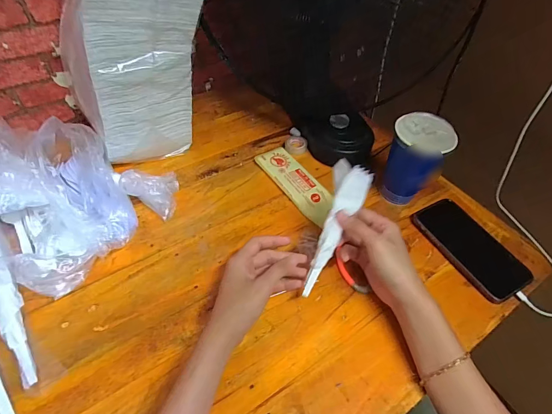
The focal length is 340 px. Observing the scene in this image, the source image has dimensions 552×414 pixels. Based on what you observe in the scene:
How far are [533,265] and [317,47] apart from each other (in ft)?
1.525

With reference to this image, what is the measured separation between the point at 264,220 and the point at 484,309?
0.293 meters

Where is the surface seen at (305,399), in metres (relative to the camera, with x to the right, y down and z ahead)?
(0.029, 0.190, 0.337)

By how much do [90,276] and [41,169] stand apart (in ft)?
0.455

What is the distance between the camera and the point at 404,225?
1.603ft

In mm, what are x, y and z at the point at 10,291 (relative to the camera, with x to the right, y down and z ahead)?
(-285, 91, 373)

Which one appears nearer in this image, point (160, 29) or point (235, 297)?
point (235, 297)

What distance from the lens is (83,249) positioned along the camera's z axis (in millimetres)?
407

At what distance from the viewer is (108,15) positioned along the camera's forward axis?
14.83 inches

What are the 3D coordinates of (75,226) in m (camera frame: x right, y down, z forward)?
(-0.239, 0.024, 0.413)

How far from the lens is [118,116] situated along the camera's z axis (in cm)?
45.8

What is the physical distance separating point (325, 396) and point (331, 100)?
1.545 ft

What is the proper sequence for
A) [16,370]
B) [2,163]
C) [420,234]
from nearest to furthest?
[16,370], [2,163], [420,234]

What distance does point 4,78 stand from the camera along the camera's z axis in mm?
480

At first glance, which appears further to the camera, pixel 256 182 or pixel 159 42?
pixel 256 182

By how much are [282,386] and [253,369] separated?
0.033 meters

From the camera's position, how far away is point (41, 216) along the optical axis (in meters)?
0.429

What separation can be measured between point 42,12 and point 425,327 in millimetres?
599

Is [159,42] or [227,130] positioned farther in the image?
[227,130]

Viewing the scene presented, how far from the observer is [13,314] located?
0.362 meters

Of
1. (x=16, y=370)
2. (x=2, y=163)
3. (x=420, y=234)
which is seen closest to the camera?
(x=16, y=370)

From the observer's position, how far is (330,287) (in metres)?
0.416

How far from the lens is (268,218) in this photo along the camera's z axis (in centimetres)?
48.0
